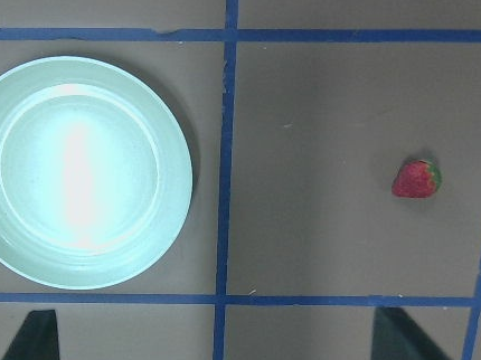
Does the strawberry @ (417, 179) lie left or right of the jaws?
right

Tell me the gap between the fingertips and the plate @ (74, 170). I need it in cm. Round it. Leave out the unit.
31

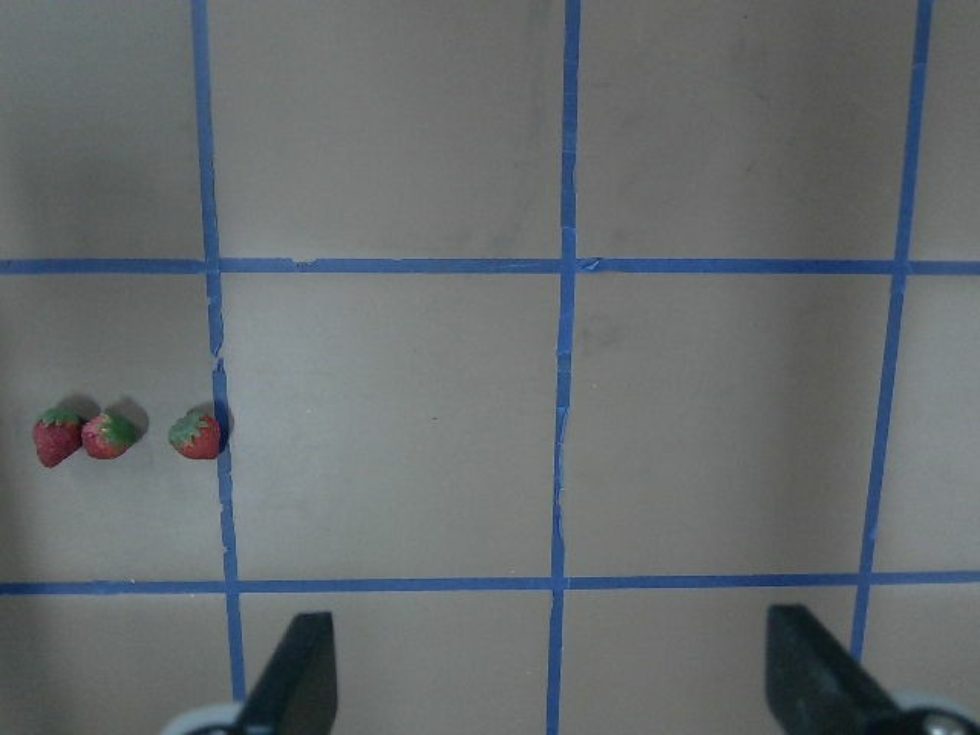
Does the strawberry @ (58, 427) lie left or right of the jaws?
left

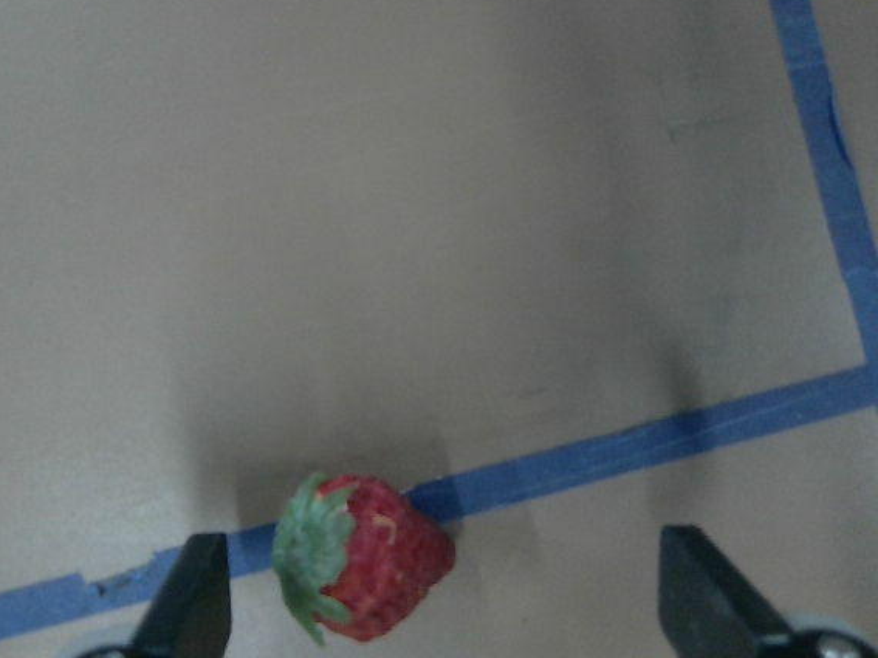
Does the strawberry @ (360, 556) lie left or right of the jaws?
left

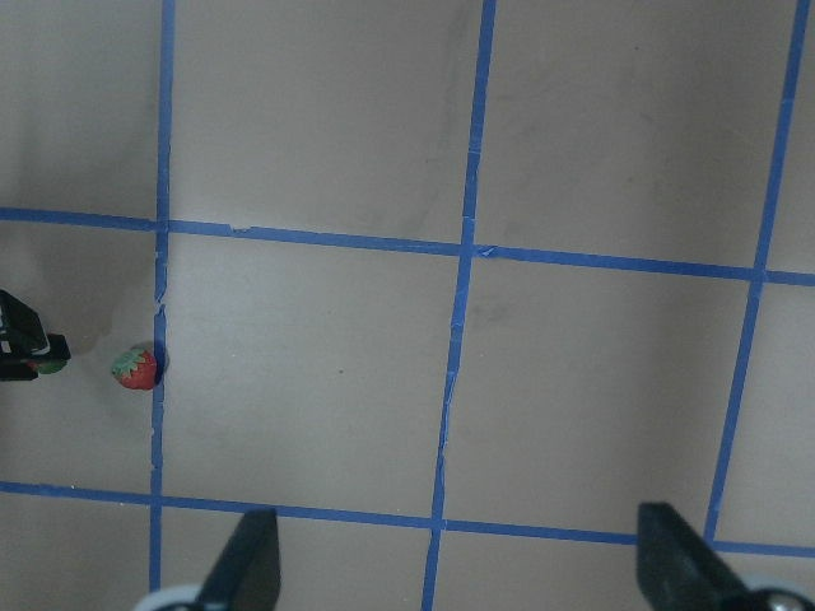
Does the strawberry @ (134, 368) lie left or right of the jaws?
left

